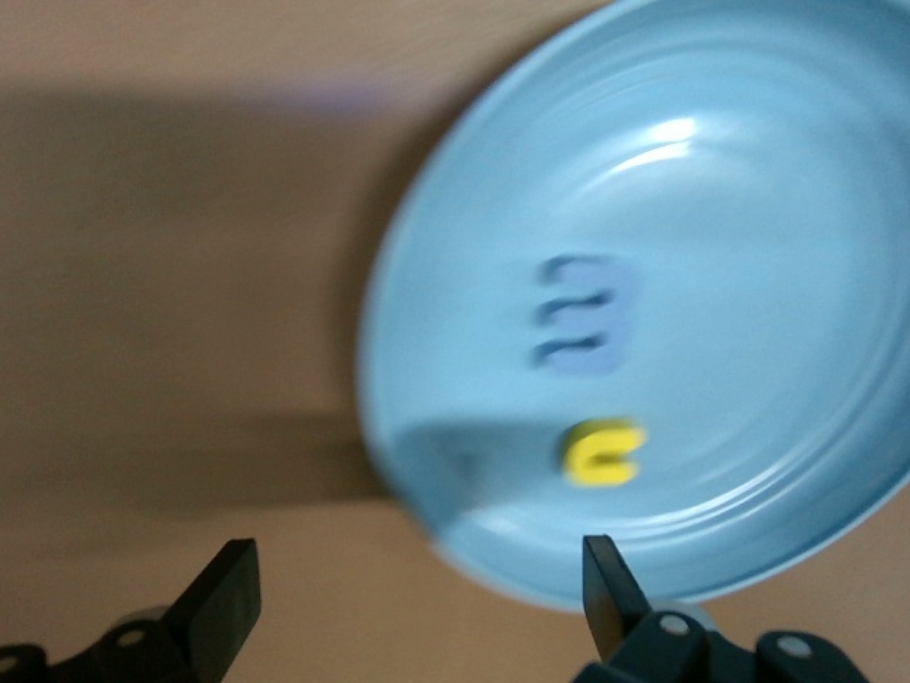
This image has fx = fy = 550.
> Which direction along each gripper axis, and how far, to get the fingertips on the blue plate at (651, 241)? Use cm.
6.8 cm right; 9.0 cm up; 0.7 cm forward
